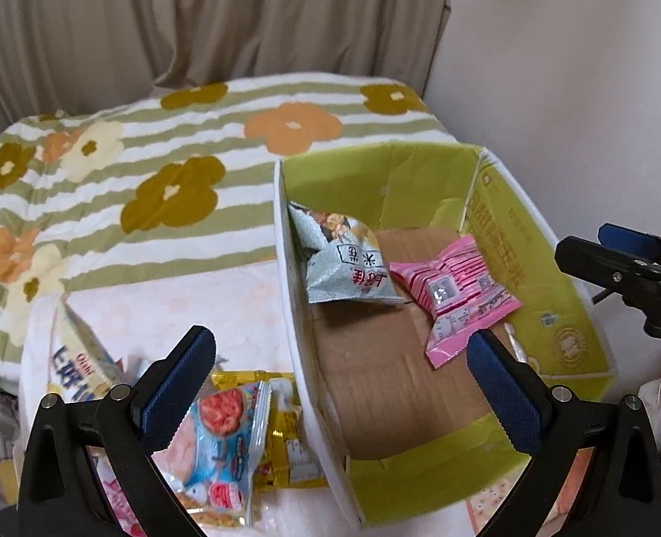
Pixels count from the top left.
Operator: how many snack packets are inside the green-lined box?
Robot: two
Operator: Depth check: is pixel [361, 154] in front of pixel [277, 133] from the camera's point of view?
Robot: yes
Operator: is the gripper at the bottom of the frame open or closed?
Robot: open
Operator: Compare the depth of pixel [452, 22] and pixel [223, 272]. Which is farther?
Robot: pixel [452, 22]
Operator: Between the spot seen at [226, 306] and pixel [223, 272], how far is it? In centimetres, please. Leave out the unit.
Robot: 4.8
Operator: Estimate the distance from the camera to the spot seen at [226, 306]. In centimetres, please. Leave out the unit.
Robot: 32.2
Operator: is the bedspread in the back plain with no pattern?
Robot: no
